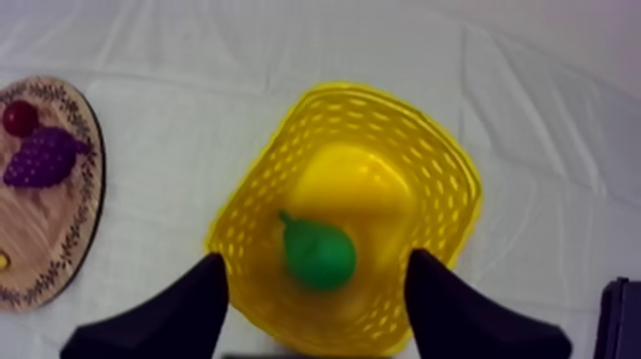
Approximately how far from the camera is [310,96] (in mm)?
294

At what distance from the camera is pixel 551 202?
1.332 feet

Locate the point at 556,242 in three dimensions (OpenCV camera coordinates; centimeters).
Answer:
(28.1, 7.7, 39.6)

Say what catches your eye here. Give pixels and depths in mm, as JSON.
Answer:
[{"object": "pear", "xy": [320, 254], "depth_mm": 330}, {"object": "yellow basket", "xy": [381, 99], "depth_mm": 301}]

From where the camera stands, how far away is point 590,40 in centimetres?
40.5

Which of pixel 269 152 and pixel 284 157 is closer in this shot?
pixel 269 152

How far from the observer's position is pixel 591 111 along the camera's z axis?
1.451ft

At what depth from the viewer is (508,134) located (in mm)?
418

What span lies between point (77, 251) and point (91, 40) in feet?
0.91

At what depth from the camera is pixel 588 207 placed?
1.348ft

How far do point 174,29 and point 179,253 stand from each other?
27.3 centimetres

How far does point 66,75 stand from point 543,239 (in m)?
0.64

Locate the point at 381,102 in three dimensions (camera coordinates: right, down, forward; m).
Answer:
(0.042, -0.065, 0.304)

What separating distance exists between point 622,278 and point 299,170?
0.47 meters

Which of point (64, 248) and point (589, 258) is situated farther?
point (589, 258)

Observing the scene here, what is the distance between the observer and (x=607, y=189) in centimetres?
42.0

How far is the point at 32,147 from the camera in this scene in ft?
1.02

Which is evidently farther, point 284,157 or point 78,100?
point 78,100
